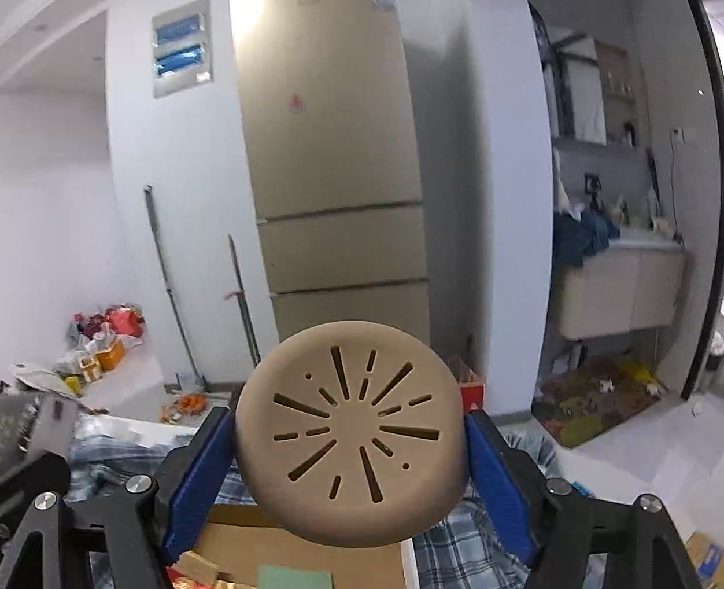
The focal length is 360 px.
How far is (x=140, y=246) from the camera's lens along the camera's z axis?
1.59 m

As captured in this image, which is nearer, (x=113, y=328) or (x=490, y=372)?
(x=490, y=372)

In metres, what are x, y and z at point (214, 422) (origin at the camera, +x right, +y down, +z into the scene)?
(-0.046, 0.040, 0.099)

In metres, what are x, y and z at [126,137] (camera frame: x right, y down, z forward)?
(-1.185, -0.832, 1.403)

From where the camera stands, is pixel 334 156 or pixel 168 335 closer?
pixel 334 156

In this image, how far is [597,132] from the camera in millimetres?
1360

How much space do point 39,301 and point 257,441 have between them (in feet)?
10.23

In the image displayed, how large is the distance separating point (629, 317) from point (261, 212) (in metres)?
1.56

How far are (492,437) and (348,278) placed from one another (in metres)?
1.05

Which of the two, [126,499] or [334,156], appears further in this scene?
[334,156]

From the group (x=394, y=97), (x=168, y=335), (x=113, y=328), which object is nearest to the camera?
(x=394, y=97)

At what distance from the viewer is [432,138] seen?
1.46 metres

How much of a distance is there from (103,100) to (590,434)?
175.06 inches

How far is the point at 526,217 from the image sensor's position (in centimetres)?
113.4

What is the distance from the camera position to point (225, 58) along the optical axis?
1.30 m

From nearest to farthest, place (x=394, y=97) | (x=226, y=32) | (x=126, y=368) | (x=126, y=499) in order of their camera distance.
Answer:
(x=126, y=499), (x=394, y=97), (x=226, y=32), (x=126, y=368)

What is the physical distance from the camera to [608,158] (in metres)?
1.40

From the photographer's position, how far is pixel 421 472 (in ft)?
0.32

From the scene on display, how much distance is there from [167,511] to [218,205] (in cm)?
167.3

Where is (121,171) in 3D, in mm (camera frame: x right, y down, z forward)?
(-1231, -666, 1460)

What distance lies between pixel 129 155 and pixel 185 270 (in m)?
0.70

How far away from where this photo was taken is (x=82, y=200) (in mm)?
2336

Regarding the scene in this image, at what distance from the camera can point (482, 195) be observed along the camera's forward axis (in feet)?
3.99
